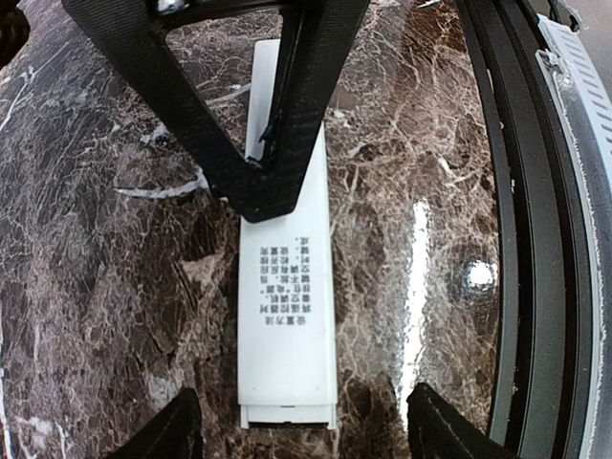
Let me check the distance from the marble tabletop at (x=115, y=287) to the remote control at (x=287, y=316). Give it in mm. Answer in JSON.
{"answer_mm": 83}

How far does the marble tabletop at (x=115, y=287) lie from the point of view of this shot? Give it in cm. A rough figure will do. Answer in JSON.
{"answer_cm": 13}

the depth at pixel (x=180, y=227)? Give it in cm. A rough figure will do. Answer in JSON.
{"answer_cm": 14}

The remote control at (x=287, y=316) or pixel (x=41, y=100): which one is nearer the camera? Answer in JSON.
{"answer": "remote control at (x=287, y=316)"}

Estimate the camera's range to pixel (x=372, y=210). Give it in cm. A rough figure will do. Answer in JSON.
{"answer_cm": 13}

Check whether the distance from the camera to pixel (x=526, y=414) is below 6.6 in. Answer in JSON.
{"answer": true}

